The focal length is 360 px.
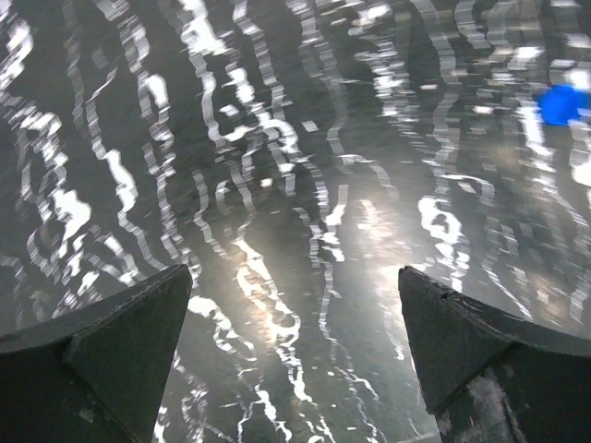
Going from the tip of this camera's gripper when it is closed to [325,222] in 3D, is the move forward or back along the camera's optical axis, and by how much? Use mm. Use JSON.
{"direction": "forward", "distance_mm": 159}

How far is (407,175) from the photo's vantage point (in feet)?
0.992

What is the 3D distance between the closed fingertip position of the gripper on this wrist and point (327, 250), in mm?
163

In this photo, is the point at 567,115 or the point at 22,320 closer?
the point at 567,115

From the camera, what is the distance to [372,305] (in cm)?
31.2

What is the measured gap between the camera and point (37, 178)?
0.314m

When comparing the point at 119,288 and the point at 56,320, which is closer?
the point at 56,320

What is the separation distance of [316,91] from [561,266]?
25.6 cm

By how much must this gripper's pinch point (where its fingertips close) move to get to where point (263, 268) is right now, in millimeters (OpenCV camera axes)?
(-27, 18, 163)

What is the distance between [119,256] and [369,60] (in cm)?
27.3

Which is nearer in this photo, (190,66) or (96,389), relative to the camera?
(96,389)

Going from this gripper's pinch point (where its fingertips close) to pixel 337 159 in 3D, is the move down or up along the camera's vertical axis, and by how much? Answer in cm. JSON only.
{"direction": "up", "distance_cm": 7.5}

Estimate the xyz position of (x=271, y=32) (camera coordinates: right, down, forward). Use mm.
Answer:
(-22, -160, 298)

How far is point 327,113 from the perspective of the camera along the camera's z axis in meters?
0.301

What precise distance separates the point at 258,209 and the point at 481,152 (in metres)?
0.194

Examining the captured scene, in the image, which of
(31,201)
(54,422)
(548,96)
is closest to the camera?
(54,422)

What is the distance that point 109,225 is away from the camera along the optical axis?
0.315 m

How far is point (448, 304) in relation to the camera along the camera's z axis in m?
0.100

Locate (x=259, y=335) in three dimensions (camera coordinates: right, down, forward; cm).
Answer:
(-3.3, 9.8, 31.7)

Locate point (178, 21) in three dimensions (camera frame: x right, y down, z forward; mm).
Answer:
(-100, -171, 300)

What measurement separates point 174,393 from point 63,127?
0.838 feet

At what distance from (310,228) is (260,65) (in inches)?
5.62

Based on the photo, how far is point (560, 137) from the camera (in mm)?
296

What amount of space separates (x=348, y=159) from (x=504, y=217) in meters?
0.141

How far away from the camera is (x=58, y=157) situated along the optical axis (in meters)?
0.312

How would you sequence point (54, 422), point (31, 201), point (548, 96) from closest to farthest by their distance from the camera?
point (54, 422), point (548, 96), point (31, 201)

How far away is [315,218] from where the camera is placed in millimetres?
308
